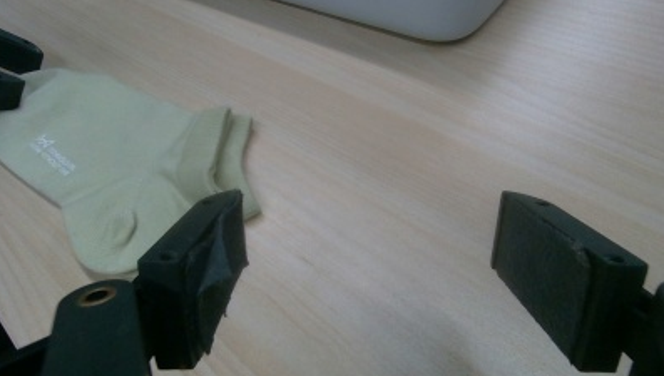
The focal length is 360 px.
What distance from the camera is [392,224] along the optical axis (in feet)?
0.529

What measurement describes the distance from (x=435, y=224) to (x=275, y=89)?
0.430ft

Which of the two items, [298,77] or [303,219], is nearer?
[303,219]

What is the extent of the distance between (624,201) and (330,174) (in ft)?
0.432

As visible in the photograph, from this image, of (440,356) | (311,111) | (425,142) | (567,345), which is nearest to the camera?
(567,345)

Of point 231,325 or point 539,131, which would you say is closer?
point 231,325

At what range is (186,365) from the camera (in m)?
0.068

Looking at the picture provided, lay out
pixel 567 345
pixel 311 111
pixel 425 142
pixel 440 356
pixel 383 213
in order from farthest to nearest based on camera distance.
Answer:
pixel 311 111, pixel 425 142, pixel 383 213, pixel 440 356, pixel 567 345

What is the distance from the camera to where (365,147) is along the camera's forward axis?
0.190 meters

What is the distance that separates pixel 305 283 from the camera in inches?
5.88

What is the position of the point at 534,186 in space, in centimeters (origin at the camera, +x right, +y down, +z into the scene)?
(9.3, -0.1, 16.6)

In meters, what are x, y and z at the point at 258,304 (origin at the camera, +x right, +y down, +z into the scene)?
(-0.029, 0.047, 0.146)

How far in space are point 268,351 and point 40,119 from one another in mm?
218

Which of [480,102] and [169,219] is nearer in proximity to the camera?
[169,219]

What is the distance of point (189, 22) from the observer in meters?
0.290

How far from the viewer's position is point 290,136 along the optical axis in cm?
20.1

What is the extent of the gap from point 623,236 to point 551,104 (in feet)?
0.268

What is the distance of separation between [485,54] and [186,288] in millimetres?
227

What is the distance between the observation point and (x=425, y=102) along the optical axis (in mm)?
206

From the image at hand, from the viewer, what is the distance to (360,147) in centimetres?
19.0

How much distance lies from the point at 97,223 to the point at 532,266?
18.8 centimetres

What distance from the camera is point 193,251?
0.069 m

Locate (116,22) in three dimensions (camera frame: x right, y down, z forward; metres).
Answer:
(-0.180, -0.139, 0.303)
